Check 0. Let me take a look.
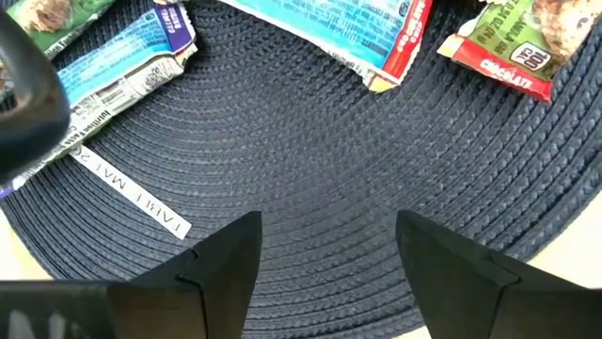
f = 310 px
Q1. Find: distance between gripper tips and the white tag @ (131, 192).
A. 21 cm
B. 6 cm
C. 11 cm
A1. C.

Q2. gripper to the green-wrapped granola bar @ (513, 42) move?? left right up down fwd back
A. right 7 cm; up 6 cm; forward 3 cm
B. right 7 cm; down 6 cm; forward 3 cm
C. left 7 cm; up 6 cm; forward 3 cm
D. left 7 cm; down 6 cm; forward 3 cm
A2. A.

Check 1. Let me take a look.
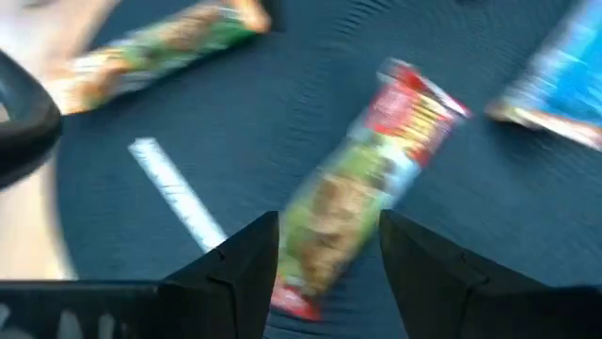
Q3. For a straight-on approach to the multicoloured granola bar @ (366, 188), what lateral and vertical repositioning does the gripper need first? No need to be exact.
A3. right 2 cm; up 0 cm

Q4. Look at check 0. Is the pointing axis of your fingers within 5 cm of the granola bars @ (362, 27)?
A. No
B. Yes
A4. A.

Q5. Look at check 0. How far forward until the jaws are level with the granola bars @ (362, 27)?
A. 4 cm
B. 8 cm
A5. A.

